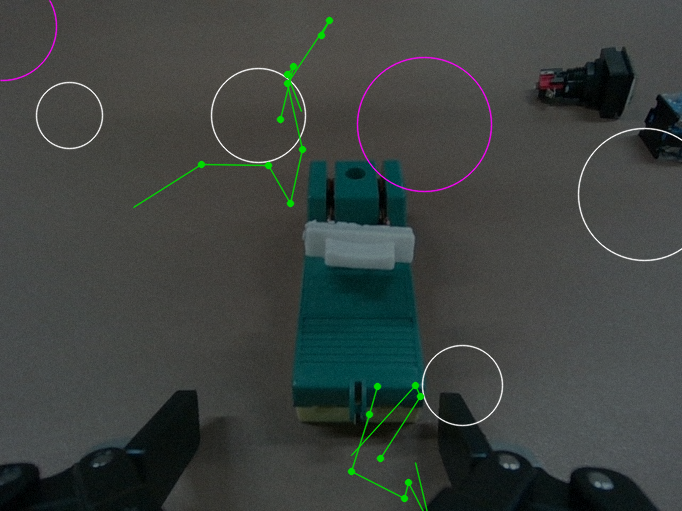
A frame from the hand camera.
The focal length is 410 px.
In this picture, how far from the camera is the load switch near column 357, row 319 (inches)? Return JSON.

{"result_in": 5.8}

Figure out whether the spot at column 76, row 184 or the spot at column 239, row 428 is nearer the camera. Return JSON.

{"result": "spot at column 239, row 428"}

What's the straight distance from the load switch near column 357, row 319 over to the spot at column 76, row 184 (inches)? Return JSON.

{"result_in": 8.4}

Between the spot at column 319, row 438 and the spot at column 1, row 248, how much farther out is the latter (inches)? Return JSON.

{"result_in": 2.8}

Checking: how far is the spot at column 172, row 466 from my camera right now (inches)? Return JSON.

{"result_in": 5.1}

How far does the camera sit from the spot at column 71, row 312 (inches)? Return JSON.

{"result_in": 7.4}

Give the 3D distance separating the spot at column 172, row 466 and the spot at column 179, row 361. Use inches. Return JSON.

{"result_in": 1.9}

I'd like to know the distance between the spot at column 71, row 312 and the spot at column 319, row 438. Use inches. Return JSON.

{"result_in": 5.1}

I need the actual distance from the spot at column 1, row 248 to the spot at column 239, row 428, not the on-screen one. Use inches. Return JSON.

{"result_in": 6.8}

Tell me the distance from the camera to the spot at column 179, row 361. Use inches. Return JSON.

{"result_in": 6.6}

